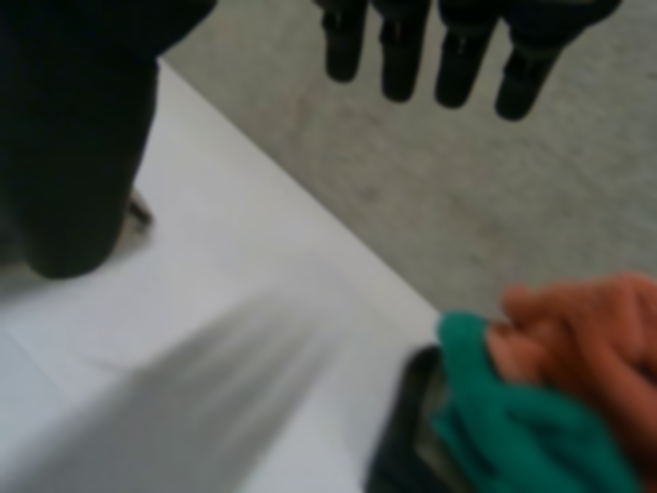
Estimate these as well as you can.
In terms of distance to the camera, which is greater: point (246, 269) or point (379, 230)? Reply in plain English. Probably point (379, 230).
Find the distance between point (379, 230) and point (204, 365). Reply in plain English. I'd say 46.6 cm.
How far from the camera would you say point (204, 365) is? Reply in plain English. The depth is 28.3 cm.
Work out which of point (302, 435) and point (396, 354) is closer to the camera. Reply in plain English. Point (302, 435), by the look of it.
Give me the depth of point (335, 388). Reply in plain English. It's 35.5 cm away.
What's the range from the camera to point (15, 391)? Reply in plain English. Close to 19.8 cm.
